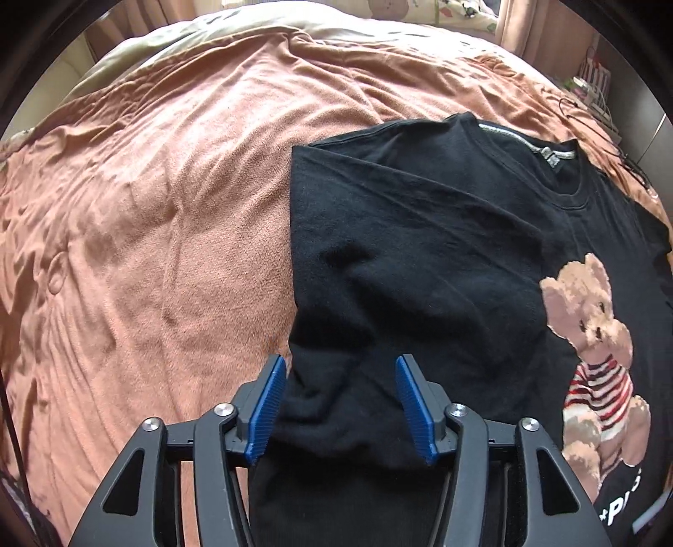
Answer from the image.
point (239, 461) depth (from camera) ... 60 mm.
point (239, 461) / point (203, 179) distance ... 205 mm.
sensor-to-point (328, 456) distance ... 108 mm.
